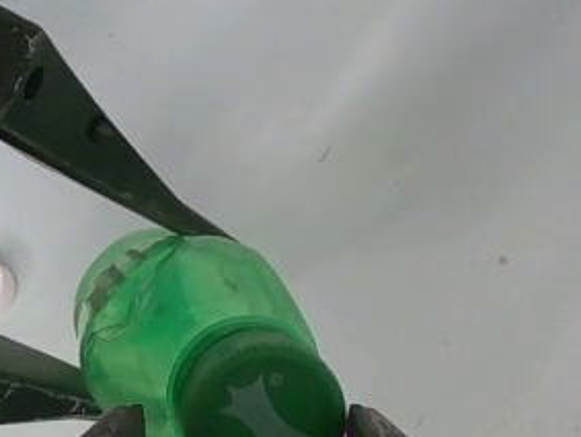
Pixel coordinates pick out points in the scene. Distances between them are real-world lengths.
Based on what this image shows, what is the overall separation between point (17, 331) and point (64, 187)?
0.086m

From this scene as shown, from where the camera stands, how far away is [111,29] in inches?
19.02

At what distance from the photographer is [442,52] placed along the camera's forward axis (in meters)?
0.427

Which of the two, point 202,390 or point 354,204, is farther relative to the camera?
point 354,204

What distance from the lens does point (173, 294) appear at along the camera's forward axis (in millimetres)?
183

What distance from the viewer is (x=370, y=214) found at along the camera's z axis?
0.410m

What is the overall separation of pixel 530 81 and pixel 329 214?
0.384 feet

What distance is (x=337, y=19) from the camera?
448 millimetres

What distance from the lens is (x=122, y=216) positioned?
0.444 metres

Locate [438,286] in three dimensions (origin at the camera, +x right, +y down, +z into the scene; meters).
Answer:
(0.071, 0.034, 0.391)

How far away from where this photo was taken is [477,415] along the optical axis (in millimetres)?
368

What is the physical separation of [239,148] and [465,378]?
16.9cm

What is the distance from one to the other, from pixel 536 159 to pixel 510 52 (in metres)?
0.058

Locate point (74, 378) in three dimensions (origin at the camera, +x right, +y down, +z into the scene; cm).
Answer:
(-6.5, 4.8, 23.4)

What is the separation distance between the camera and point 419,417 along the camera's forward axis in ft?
1.228

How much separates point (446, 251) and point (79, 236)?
0.201 meters

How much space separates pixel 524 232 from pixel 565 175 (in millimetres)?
33

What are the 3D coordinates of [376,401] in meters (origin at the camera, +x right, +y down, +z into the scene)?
(0.041, 0.088, 0.382)

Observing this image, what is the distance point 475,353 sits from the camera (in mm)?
377
